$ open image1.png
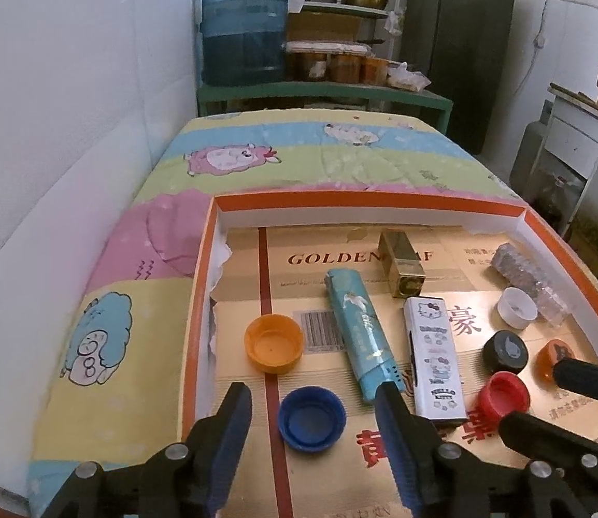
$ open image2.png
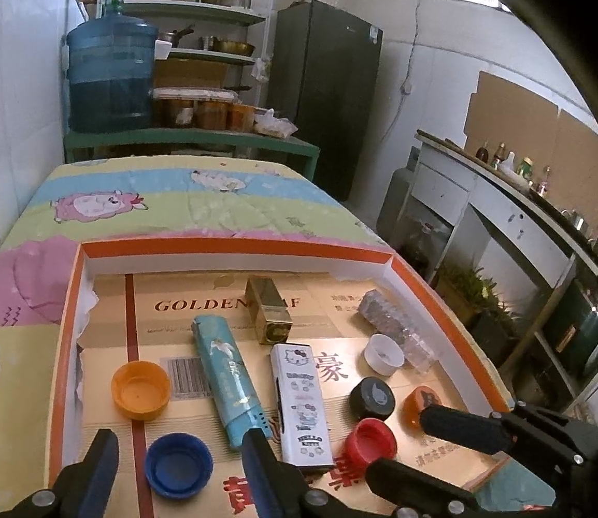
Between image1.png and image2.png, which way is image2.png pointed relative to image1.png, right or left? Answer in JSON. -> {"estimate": "right"}
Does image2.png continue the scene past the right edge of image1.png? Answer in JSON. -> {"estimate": "yes"}
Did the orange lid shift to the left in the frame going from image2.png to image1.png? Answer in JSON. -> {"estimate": "no"}
